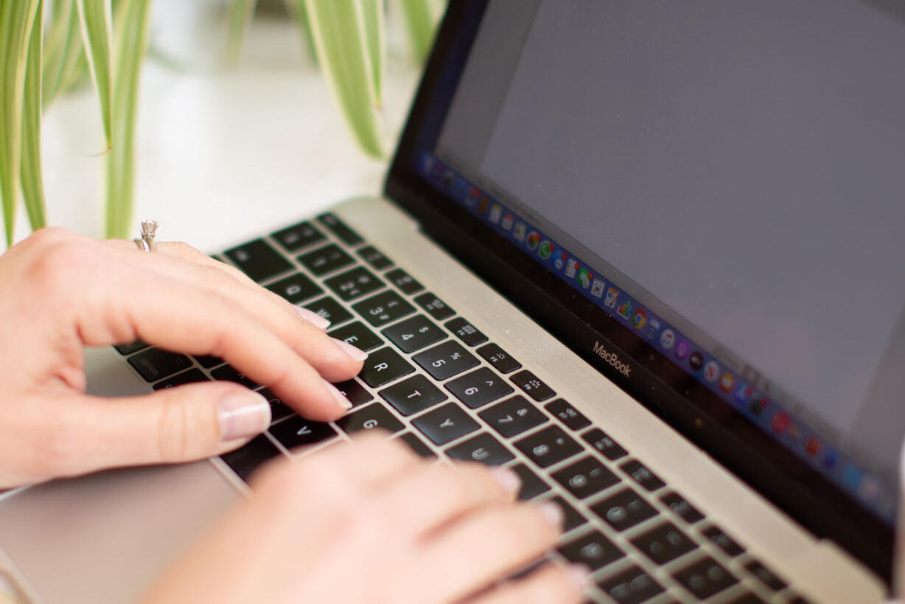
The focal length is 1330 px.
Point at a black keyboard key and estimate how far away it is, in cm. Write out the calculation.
Pixel: (584, 477)
Opposite edges: (553, 477), (618, 477)
Span in pixels = 618 − 553 = 65 px
Real span ≈ 2.1 cm
Distance from the camera = focal length × real span / span in pixels = 1330 × 2.1 / 65 = 43.0 cm
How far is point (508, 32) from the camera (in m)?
0.50
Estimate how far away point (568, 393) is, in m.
0.46
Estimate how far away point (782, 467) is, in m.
0.42
